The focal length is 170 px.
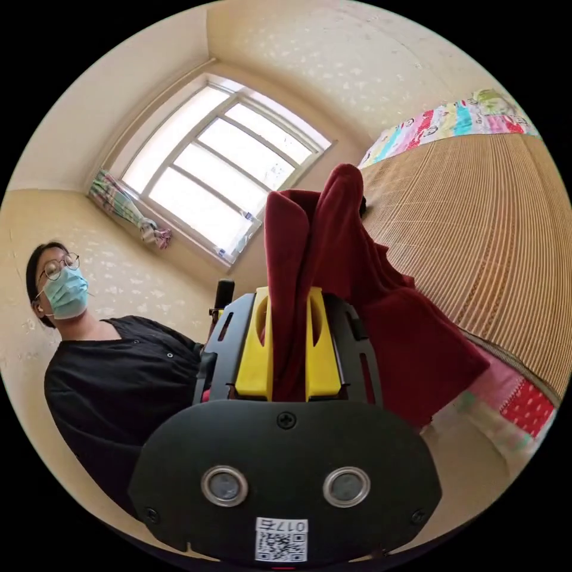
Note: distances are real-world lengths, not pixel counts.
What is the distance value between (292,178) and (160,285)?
6.231 feet

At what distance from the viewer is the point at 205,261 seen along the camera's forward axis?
1877 mm

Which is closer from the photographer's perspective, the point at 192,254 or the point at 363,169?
the point at 363,169

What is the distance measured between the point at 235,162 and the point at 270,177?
0.51 metres

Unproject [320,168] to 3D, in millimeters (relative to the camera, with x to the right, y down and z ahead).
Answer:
(431, -1474, 1666)

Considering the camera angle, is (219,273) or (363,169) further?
(219,273)

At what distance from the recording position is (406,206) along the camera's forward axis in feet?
1.59

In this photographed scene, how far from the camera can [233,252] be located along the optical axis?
1.96 metres

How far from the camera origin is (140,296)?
99.5cm

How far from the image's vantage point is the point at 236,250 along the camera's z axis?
1.94 m

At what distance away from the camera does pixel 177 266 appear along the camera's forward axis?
1821 millimetres

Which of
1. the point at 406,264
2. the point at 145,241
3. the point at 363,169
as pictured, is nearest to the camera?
the point at 406,264

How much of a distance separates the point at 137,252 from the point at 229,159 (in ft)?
5.20

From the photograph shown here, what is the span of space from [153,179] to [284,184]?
1.85 m

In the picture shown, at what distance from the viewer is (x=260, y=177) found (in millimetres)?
1808

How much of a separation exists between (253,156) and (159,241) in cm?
157.4

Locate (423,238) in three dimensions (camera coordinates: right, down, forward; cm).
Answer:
(39.7, -15.4, 36.7)

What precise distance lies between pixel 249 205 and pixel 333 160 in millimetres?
1197

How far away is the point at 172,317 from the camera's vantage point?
1147mm

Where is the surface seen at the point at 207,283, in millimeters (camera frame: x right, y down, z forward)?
(-972, -106, 1948)

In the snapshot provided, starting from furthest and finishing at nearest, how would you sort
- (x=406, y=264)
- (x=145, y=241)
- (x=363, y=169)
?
(x=145, y=241) → (x=363, y=169) → (x=406, y=264)

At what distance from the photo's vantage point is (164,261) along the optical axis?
1.68 metres

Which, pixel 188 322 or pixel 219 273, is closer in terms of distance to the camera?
pixel 188 322
